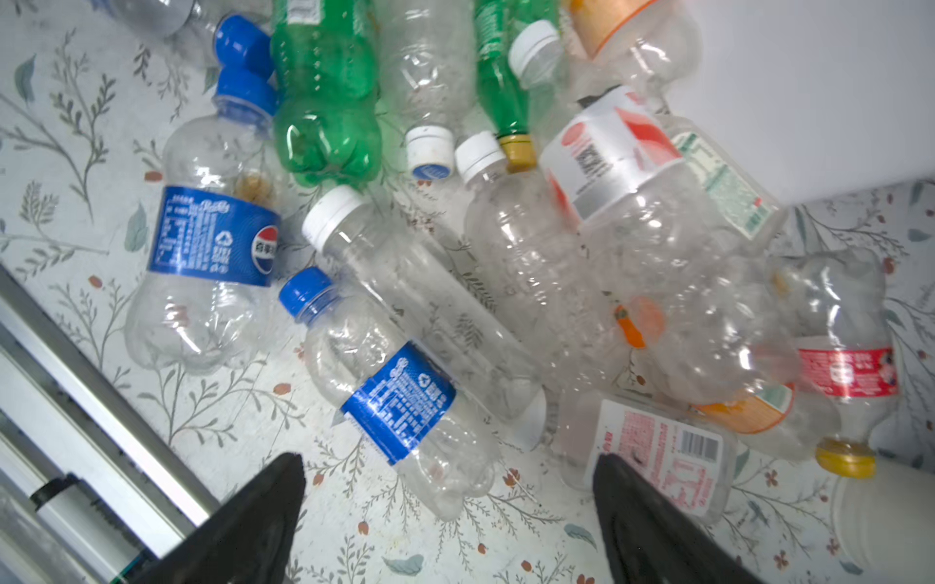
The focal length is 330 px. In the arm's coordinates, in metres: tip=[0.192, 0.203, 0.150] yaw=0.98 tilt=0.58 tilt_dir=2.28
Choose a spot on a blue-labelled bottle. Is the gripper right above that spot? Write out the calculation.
Blue-labelled bottle: at (202, 307)
Where the gripper would land: (421, 399)
Gap right in the image ~ -0.111 m
Gap up in the image ~ 0.047 m
Image right, in the arm's axes = (cos(yaw), sin(yaw)) = (cos(0.98), sin(0.98)) = (0.557, 0.830)
Image up, in the arm's axes = (-sin(yaw), cos(yaw)) = (-0.830, 0.557)
Move = gap right * image right + gap up * image up = -0.111 * (0.557, 0.830) + 0.047 * (-0.830, 0.557) = (-0.101, -0.066) m
Goal = tip + move = (0.192, 0.203) + (-0.101, -0.066) = (0.091, 0.137) m
Length of the move = sqrt((-0.101)**2 + (-0.066)**2) = 0.121 m
Lined up (within 0.02 m)? 0.121 >= 0.02, so no
